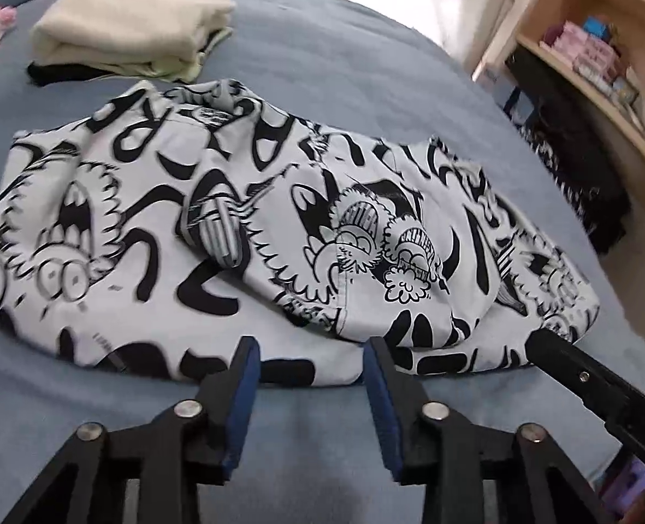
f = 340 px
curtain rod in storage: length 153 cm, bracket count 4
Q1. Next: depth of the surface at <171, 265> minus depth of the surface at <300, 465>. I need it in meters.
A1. 0.034m

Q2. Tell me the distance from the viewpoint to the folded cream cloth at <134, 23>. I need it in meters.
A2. 0.293m

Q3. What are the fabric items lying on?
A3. A blue-grey cloth surface, like a bedspread

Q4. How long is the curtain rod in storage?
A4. The curtain rod is 153 cm long.

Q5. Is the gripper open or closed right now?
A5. The gripper is open, with a clear gap between its two fingers.

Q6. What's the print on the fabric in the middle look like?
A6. It has black cartoon-style doodles and bold curved shapes on a white background.

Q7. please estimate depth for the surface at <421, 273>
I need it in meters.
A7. 0.252m

